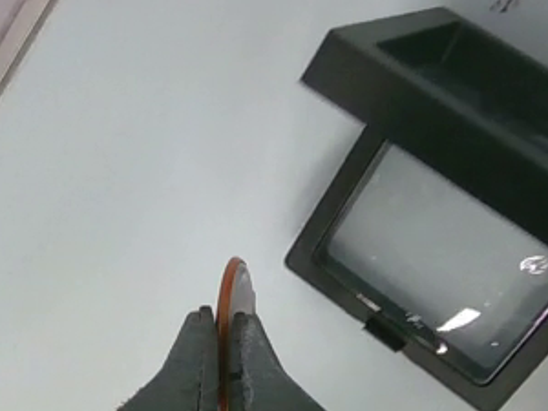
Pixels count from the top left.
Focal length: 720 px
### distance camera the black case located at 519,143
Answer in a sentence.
It's roughly 111 millimetres from the lens.

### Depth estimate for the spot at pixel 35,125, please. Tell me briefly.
About 234 millimetres from the camera.

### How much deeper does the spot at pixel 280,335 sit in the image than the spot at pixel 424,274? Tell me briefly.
30 millimetres, approximately.

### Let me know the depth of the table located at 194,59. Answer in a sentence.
It's about 203 millimetres away.

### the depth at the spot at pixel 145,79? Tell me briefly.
Approximately 210 millimetres.

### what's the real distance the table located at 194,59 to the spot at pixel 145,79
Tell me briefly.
Best guess: 18 millimetres.

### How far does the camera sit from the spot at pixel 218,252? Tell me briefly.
Somewhere near 210 millimetres.

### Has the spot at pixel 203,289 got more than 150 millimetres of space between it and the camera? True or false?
true

